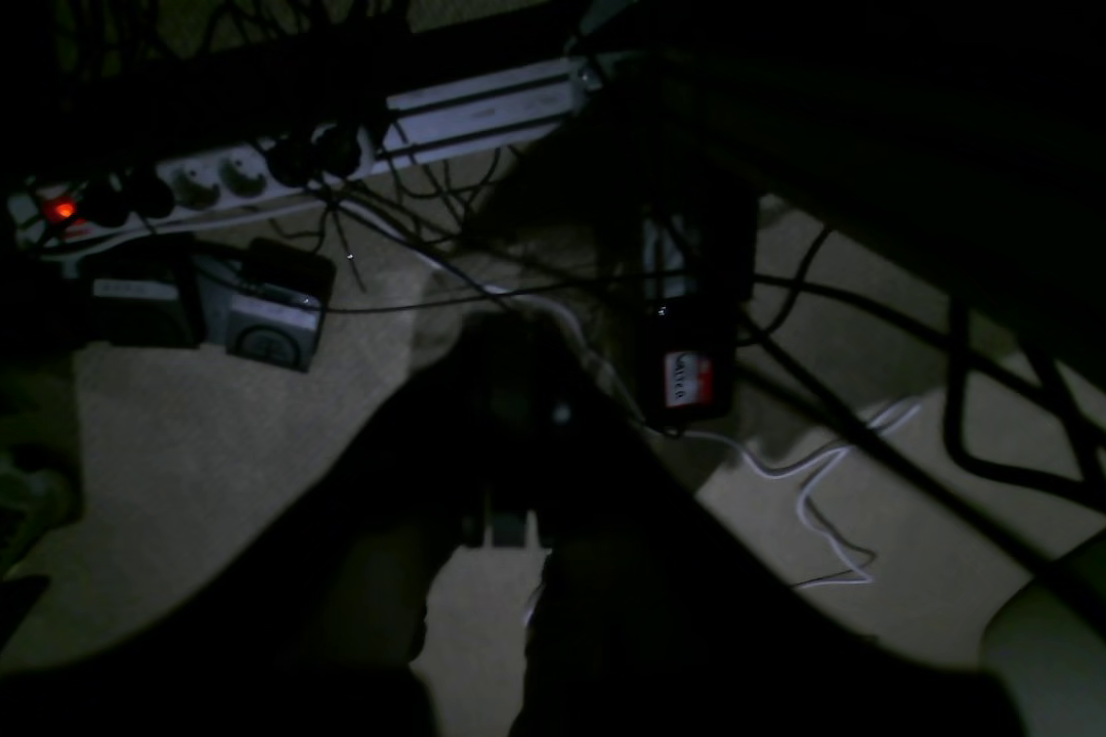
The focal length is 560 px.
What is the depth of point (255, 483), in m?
0.80
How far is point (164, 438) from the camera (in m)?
0.75
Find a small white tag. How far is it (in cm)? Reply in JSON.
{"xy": [110, 288], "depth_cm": 57.0}
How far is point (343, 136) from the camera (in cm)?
45.4
